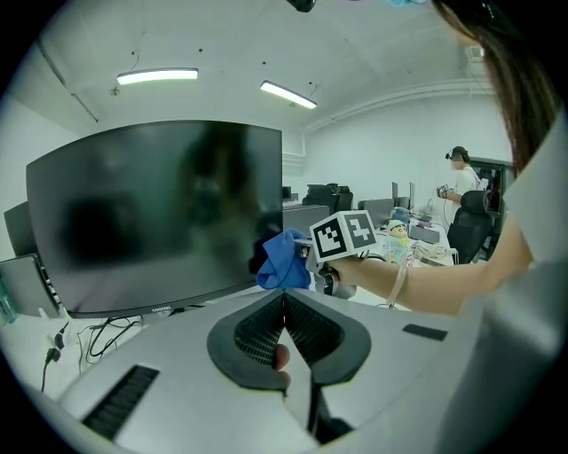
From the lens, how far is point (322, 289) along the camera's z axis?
246 millimetres

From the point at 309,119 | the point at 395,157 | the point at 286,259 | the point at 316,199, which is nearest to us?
the point at 286,259

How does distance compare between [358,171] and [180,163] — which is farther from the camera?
[358,171]

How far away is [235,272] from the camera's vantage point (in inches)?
10.94

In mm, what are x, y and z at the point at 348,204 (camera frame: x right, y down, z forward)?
(1470, -490, 2823)

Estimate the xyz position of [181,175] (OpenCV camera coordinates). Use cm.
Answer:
(-17.0, -8.5, 18.5)

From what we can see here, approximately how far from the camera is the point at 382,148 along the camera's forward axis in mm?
2000

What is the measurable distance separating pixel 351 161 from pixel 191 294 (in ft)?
10.844

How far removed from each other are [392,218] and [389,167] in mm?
2513

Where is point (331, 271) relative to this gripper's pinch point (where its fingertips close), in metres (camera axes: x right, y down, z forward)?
(0.082, 0.032, 0.124)

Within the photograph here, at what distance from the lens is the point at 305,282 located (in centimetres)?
28.4

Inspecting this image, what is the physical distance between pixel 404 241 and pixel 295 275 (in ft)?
1.208

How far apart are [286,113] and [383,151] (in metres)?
2.455

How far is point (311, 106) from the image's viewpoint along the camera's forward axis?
2.065m

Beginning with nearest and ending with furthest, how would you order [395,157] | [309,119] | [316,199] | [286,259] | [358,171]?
[286,259] → [316,199] → [395,157] → [358,171] → [309,119]

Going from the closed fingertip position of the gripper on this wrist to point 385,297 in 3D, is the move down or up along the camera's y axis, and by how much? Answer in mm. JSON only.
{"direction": "down", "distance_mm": 61}

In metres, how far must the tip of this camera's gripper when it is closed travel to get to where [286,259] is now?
0.175

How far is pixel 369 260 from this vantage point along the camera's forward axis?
7.96 inches

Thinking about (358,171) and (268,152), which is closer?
(268,152)

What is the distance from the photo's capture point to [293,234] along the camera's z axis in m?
0.331

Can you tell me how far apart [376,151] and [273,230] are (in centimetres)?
298.3

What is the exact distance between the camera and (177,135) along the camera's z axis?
163mm

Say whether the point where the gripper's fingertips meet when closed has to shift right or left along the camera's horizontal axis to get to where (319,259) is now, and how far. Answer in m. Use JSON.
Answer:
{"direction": "right", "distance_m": 0.050}

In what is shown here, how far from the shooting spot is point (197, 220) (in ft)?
0.707

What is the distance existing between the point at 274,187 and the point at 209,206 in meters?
0.140

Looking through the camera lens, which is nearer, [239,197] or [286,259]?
[239,197]

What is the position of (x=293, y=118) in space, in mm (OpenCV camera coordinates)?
(275, -2878, 3002)
